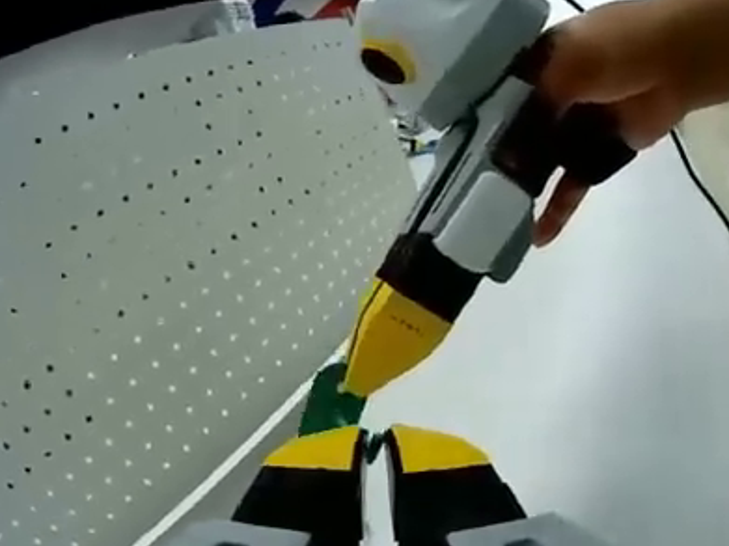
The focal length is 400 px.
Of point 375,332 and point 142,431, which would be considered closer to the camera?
point 375,332

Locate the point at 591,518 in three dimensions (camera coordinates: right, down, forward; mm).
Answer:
(129, 145, 166)

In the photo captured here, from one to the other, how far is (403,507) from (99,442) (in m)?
0.302

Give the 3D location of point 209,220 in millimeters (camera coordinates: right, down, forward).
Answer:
(-139, -45, 333)

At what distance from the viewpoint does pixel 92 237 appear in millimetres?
255

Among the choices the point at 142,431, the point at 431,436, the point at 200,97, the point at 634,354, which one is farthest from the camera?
the point at 200,97

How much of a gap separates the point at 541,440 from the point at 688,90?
23.1 cm

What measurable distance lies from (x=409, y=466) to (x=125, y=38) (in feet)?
11.120

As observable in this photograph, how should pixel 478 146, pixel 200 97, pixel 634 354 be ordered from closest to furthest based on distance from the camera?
pixel 478 146
pixel 634 354
pixel 200 97

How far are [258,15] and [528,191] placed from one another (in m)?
4.104

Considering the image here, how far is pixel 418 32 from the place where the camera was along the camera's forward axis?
12.8cm

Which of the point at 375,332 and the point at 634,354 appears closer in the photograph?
the point at 375,332

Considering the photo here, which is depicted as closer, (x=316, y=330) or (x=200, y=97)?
(x=200, y=97)

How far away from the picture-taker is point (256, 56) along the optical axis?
365 mm

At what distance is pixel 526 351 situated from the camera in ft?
1.059

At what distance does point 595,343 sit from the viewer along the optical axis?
0.286 meters

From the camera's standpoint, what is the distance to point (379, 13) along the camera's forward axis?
13.0cm

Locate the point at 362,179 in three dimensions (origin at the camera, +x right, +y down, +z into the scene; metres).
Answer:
(-0.002, -0.116, 0.482)

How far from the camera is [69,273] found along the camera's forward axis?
24.1cm

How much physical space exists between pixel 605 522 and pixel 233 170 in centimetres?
40.3

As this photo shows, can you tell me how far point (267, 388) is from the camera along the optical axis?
37.3 centimetres

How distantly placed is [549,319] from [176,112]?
39.5 cm

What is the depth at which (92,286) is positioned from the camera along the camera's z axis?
10.04 inches
